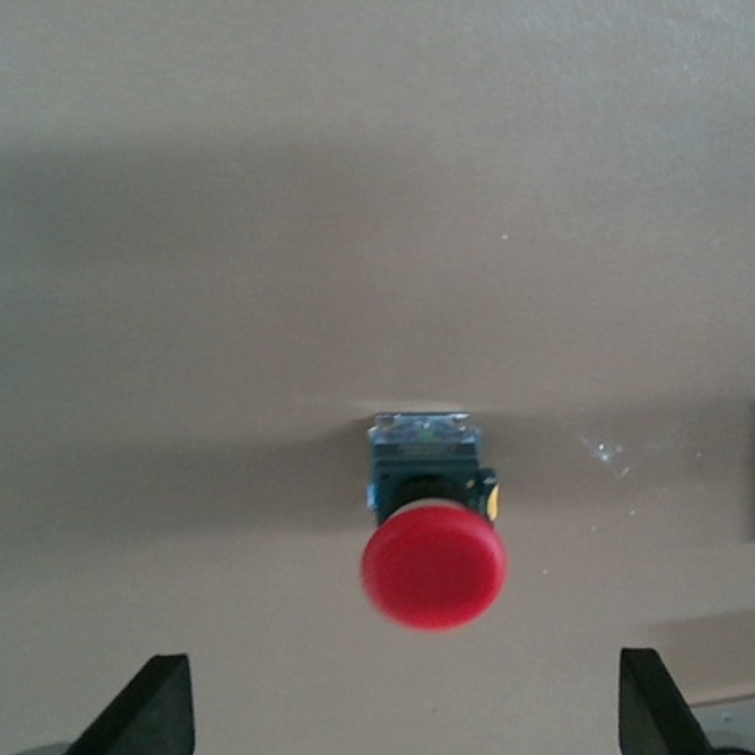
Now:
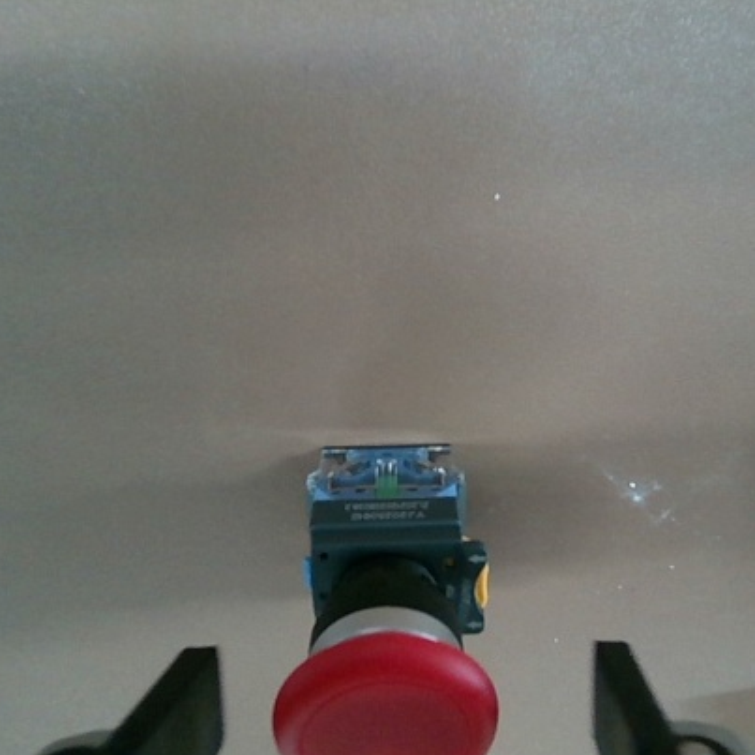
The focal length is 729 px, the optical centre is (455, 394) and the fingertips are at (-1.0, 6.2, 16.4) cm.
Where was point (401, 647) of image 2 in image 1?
[446, 514]
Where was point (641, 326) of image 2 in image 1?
[605, 329]
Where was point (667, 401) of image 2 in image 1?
[625, 384]
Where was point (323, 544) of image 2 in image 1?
[384, 468]
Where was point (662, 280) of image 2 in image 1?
[619, 295]
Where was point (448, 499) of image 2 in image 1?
[469, 444]
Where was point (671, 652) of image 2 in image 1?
[634, 584]
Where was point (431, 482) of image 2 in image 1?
[457, 434]
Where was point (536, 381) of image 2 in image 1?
[531, 367]
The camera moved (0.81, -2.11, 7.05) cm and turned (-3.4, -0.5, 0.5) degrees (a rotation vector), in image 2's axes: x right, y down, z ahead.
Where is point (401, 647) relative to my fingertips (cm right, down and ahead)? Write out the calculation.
In image 1: (446, 514)
Lens distortion: small
Corrected for the turn = (446, 514) rotated by (3.4, 0.5, -0.5) degrees = (453, 470)
Parallax in y = 470 - 647 = -177 px
Pixels from centre = 470 - 394 = 76 px
Depth = (focal length × move down - pixels from centre × move ahead) / parallax = (729 × (-2.11) - 76 × 7.05) / (-177) = (-1538.19 - 535.8) / (-177) = -2073.99 / (-177) = 11.7 cm
Right of the camera = (x - centre x) × depth / focal length = (401 - 455) × 11.7 / 729 = -0.9 cm
Down from the camera = (y - centre y) × depth / focal length = (647 - 394) × 11.7 / 729 = 4.1 cm
From the fingertips = (right, down, depth) - fingertips = (-0.9, 4.1, 11.7) - (-1.0, 6.2, 16.4) = (0.1, -2.1, -4.7) cm
If I closed now, would that point be between the fingertips? no
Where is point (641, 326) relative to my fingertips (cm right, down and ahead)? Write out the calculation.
In image 1: (605, 329)
Lens distortion: small
Corrected for the turn = (605, 329) rotated by (3.4, 0.5, -0.5) degrees = (612, 284)
Parallax in y = 284 - 326 = -42 px
Pixels from centre = 284 - 394 = -110 px
Depth = (focal length × move down - pixels from centre × move ahead) / parallax = (729 × (-2.11) - (-110) × 7.05) / (-42) = (-1538.19 - (-775.5)) / (-42) = -762.69 / (-42) = 18.2 cm
Right of the camera = (x - centre x) × depth / focal length = (641 - 455) × 18.2 / 729 = 4.6 cm
Down from the camera = (y - centre y) × depth / focal length = (326 - 394) × 18.2 / 729 = -1.7 cm
From the fingertips = (right, down, depth) - fingertips = (4.6, -1.7, 18.2) - (-1.0, 6.2, 16.4) = (5.6, -7.9, 1.8) cm
If I closed now, would that point be between the fingertips? no
